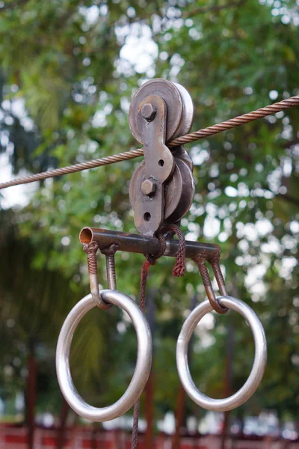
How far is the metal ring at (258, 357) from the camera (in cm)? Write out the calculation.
Endpoints: (221, 296), (221, 412)
Physical size ≈ 15.1 cm
Size in pixels = 412 − 296 = 116 px
Focal length ≈ 1330 px
Depth = focal length × physical size ÷ size in pixels = 1330 × 15.1 ÷ 116 = 173.1 cm
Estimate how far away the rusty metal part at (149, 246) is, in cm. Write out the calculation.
Endpoints: (79, 235), (219, 255)
Physical size ≈ 18.2 cm
Size in pixels = √((219 − 79)² + (255 − 235)²) = 141 px
Depth = focal length × physical size ÷ size in pixels = 1330 × 18.2 ÷ 141 = 171.7 cm
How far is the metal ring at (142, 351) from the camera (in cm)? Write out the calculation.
Endpoints: (104, 289), (103, 421)
Physical size ≈ 16.0 cm
Size in pixels = √((104 − 103)² + (421 − 289)²) = 132 px
Depth = focal length × physical size ÷ size in pixels = 1330 × 16.0 ÷ 132 = 161.2 cm
